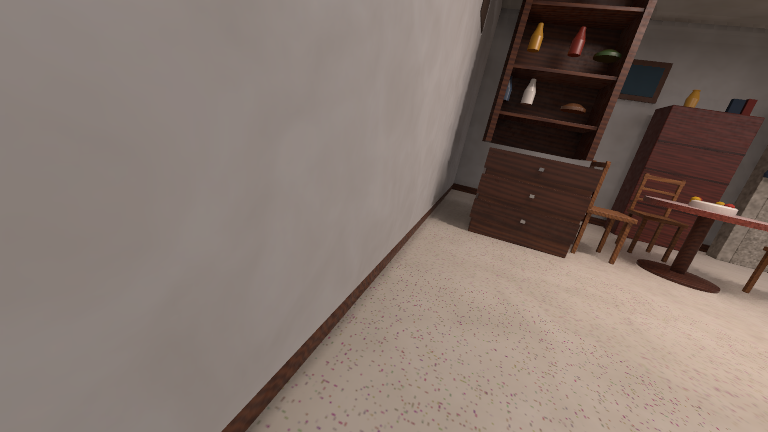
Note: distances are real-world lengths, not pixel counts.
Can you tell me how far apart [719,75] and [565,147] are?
3140mm

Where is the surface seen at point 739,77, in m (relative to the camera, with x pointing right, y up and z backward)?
(5.120, 1.995, -4.099)

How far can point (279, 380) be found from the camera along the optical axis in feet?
2.841

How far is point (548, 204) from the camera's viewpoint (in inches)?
106.52

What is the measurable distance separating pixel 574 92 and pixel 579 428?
342.4 cm

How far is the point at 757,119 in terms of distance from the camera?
3.689 metres

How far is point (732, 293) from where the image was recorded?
2.785 m

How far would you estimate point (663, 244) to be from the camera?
14.072 feet

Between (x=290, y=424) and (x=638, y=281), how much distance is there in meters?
3.110

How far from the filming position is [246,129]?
0.487 metres

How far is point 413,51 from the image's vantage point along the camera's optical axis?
119.1cm

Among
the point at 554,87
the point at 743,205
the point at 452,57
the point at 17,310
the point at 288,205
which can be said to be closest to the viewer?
the point at 17,310

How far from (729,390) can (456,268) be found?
54.40 inches

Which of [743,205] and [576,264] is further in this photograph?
[743,205]

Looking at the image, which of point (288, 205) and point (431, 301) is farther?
point (431, 301)

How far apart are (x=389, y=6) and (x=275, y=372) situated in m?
1.143

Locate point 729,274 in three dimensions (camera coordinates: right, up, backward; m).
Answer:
(4.247, -0.719, -3.499)

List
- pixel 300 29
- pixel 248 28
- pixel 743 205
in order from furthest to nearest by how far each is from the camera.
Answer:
pixel 743 205, pixel 300 29, pixel 248 28

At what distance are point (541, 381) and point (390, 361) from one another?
0.624 meters

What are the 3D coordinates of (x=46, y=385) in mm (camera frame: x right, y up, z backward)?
(-382, -192, -322)

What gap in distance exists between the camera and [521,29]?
2.866 m

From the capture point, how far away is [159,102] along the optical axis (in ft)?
1.149

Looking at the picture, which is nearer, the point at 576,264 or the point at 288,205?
the point at 288,205
